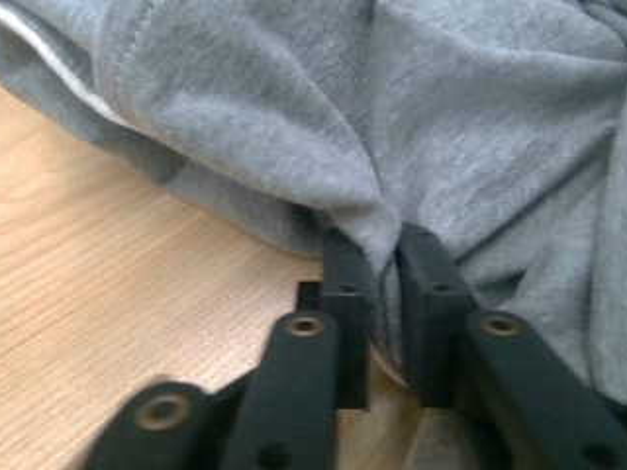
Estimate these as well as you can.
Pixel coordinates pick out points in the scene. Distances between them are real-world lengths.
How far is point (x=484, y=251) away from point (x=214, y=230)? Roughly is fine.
~3 inches
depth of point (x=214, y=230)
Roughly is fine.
~5 inches
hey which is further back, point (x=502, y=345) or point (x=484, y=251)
Point (x=484, y=251)
